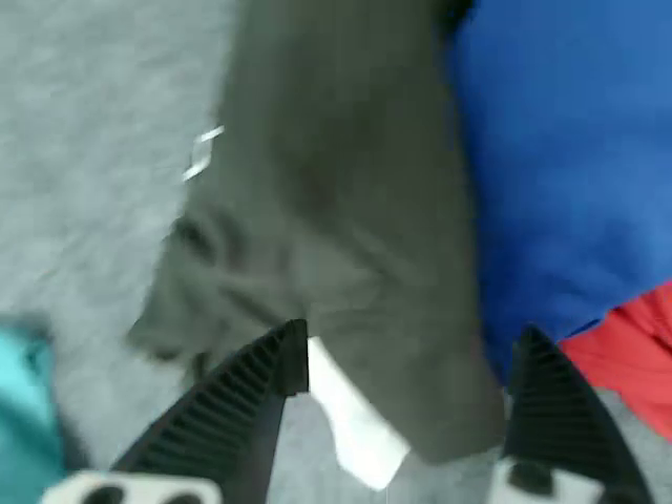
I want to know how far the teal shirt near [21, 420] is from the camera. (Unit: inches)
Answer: The camera is 8.9 inches from the teal shirt near [21, 420].
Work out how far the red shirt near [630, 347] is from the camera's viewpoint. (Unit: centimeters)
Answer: Looks like 19.7 centimeters.
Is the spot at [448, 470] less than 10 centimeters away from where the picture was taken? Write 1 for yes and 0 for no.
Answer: 0
